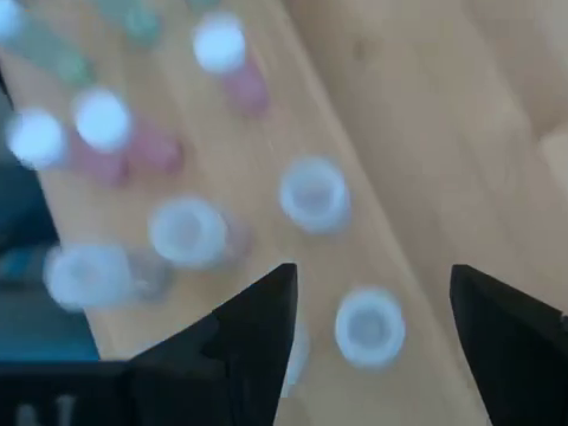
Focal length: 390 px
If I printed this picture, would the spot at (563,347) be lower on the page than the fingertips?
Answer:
yes
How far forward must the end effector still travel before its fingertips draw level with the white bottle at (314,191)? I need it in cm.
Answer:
7.9 centimeters
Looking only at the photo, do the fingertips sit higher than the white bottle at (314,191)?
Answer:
no
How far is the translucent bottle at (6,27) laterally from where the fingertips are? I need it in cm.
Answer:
left: 18.9 centimeters
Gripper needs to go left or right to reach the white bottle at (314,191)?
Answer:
left
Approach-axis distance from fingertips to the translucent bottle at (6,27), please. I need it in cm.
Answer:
12.7 centimeters
